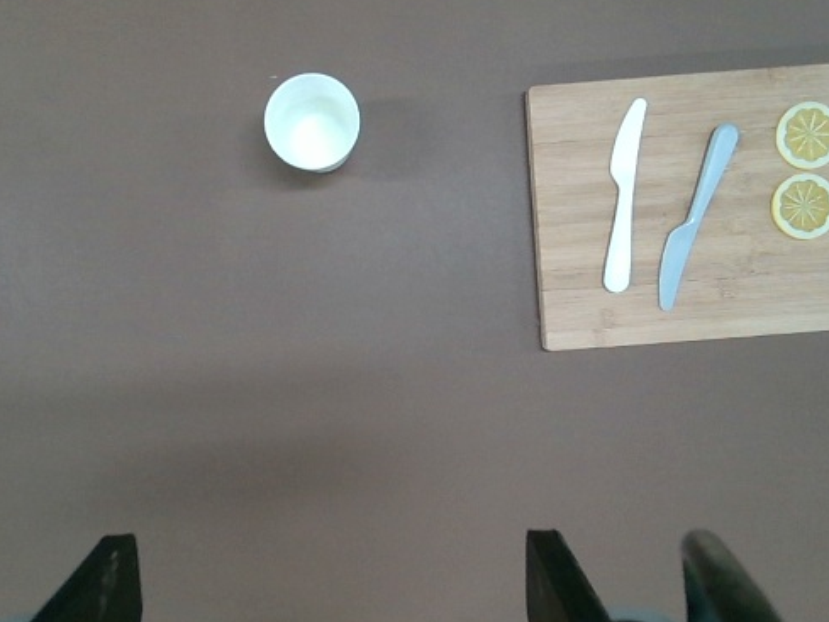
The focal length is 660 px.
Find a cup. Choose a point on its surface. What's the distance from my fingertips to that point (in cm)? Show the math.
Where the fingertips would meet: pixel (332, 541), depth ≈ 16.4 cm
Cup: pixel (312, 114), depth ≈ 54.8 cm
Ahead = object depth - fingertip depth = 54.8 - 16.4 = 38.4 cm
Right of the fingertips ≈ -4.1 cm
Down from the fingertips ≈ -21.7 cm
Straight-line distance = √(ahead² + right² + down²) = √(38.4² + (-4.1)² + (-21.7)²) = 44.3 cm
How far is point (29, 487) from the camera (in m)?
0.62
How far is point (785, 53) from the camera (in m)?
0.59
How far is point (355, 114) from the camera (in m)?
0.53
